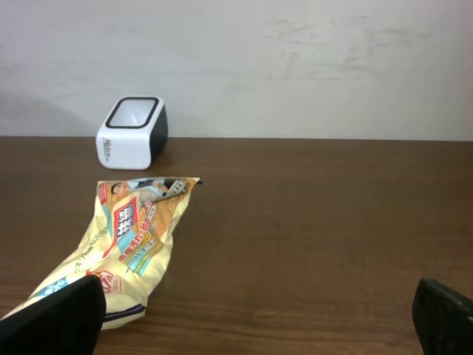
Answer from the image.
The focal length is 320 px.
[request] How far are the gripper fingertips from the yellow snack bag seen at <120, 254> (m)? Return JSON.
[reply] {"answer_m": 0.256}
